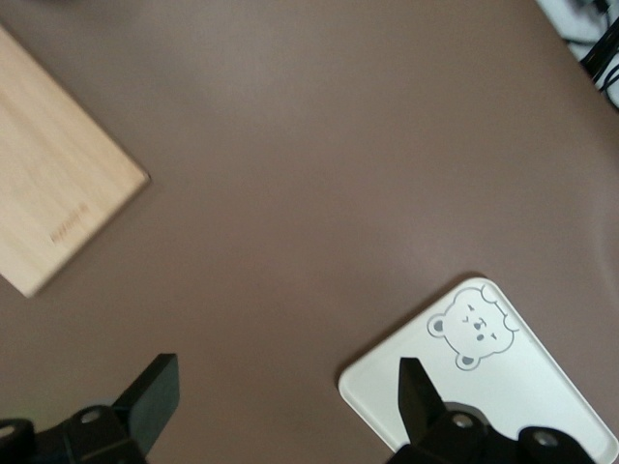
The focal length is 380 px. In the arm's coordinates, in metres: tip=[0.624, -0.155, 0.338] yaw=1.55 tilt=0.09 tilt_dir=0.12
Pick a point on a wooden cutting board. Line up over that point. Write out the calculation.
Wooden cutting board: at (68, 178)
Going straight down, the gripper lands at: (301, 237)
Gap right in the image ≈ -0.291 m
Gap up in the image ≈ 0.087 m
Image right, in the arm's axes = (cos(yaw), sin(yaw)) = (cos(1.55), sin(1.55)) = (0.021, 1.000)
Image up, in the arm's axes = (-sin(yaw), cos(yaw)) = (-1.000, 0.021)
Move = gap right · image right + gap up · image up = -0.291 · (0.021, 1.000) + 0.087 · (-1.000, 0.021) = (-0.093, -0.289) m
New position = tip + move = (0.624, -0.155) + (-0.093, -0.289) = (0.531, -0.444) m
Distance to move = √((-0.093)² + (-0.289)²) = 0.304 m
Lined up to begin with (within 0.02 m)? 0.304 ≥ 0.02, so no
